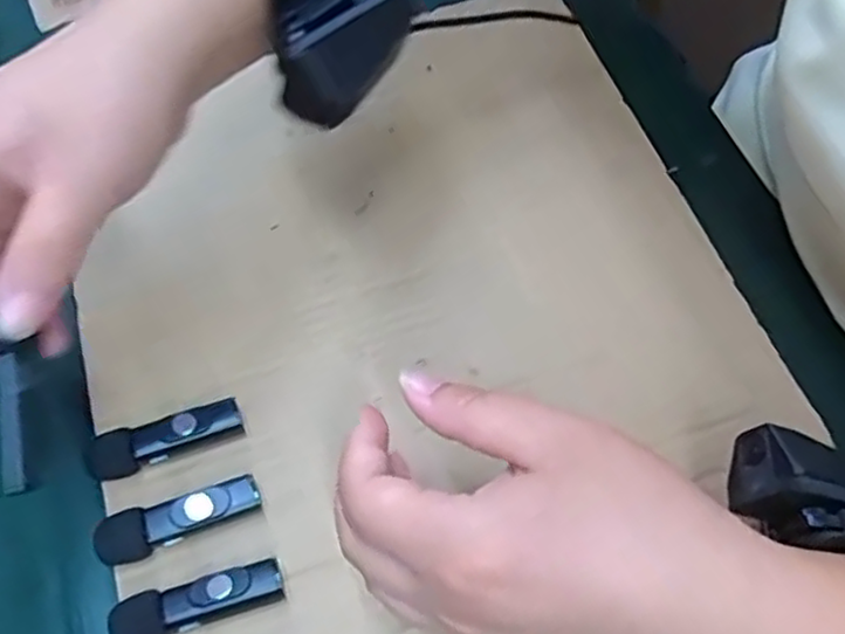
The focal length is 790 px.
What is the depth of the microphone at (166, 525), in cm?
32.0
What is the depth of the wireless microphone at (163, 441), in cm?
33.5
